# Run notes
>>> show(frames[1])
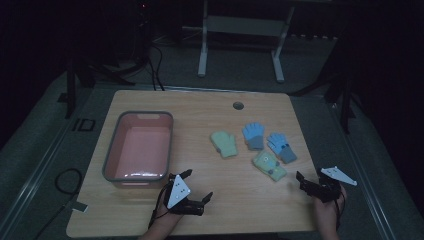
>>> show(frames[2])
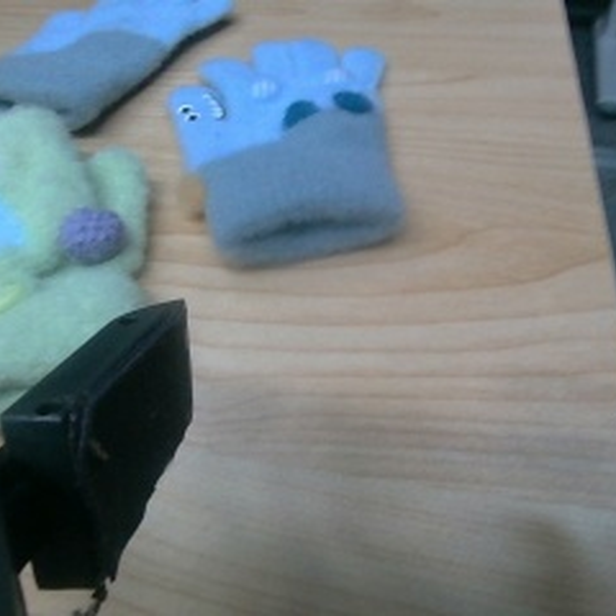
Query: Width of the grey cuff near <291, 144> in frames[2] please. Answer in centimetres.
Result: Approximately 5.8 centimeters.
